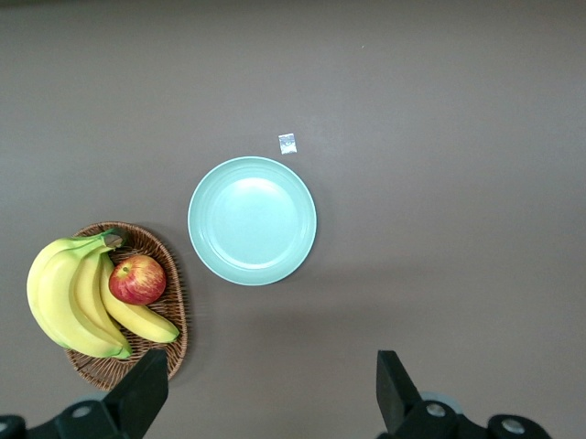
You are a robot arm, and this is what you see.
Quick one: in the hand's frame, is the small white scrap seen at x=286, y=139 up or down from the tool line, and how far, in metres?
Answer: 0.159 m up
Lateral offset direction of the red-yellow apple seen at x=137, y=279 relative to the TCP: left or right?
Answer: Left
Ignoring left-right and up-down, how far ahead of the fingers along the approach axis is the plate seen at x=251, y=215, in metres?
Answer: 0.399 m
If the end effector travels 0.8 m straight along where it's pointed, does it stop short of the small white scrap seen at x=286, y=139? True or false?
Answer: False
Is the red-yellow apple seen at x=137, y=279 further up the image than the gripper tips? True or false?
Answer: True
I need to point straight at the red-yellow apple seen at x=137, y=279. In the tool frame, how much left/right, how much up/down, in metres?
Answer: 0.219 m left; 0.049 m down
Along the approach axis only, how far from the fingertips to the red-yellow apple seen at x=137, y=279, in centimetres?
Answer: 34.5 cm
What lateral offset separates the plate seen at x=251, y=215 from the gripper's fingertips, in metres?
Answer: 0.060 m left
